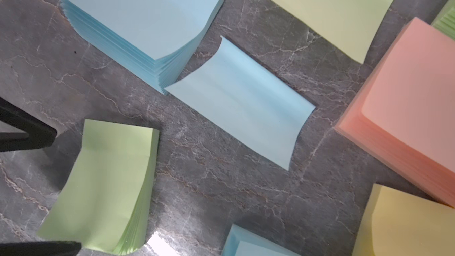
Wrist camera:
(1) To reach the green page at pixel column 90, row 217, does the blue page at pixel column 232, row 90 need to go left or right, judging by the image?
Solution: left
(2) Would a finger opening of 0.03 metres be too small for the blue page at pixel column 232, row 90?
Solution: yes
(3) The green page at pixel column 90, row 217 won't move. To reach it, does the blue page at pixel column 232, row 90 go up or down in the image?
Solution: down
